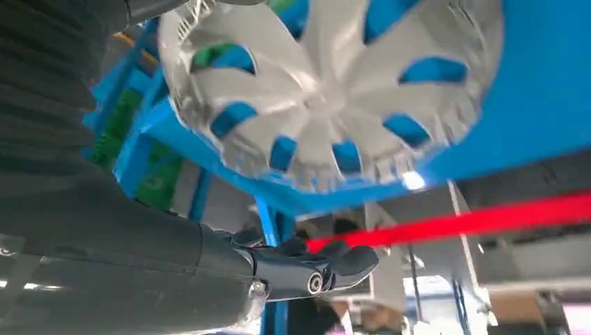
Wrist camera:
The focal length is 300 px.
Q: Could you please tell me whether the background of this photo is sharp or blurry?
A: The background looks rather blurry.
Q: Which is nearer in depth, the point at (233, 136) or the point at (286, 82)?
A: the point at (286, 82)
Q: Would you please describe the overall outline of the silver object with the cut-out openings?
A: Its overall outline is round, like a disc.
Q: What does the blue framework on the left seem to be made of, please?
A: Painted metal, it seems
